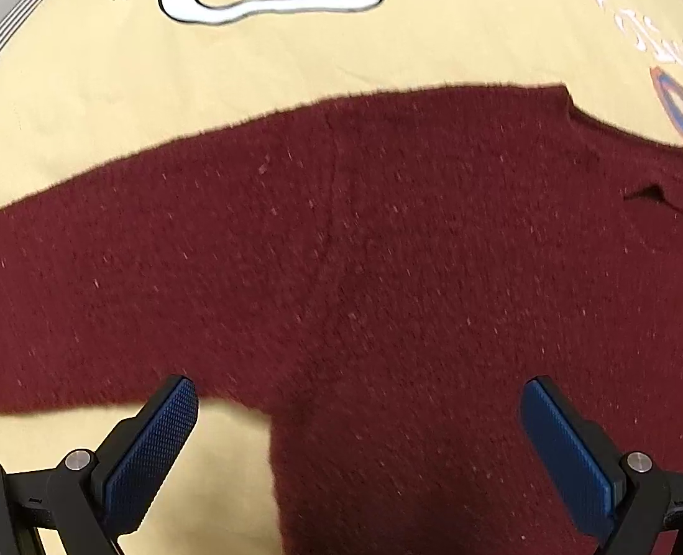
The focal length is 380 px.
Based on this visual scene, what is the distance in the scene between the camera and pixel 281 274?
0.190m

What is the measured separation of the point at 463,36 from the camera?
25.3 centimetres

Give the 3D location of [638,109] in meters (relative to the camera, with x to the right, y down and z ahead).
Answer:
(0.260, -0.147, 0.235)

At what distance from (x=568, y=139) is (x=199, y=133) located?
0.236 meters

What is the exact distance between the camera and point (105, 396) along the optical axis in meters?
0.170

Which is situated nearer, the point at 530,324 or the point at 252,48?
the point at 530,324

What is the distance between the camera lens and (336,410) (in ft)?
0.562

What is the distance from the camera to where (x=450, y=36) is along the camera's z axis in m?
0.252

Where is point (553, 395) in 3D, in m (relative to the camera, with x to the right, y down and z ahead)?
(0.058, 0.033, 0.090)

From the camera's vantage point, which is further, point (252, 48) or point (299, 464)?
point (252, 48)

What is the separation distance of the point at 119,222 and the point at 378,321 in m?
0.161

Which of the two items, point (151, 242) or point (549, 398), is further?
point (151, 242)

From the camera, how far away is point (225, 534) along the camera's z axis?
0.514 ft

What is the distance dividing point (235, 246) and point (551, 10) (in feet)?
1.265

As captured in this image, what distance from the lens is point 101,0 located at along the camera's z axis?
0.985 feet

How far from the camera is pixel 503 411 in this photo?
16.6 centimetres

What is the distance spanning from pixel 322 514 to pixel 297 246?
13.4 cm

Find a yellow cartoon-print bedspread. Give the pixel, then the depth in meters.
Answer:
[416,46], 0.246 meters
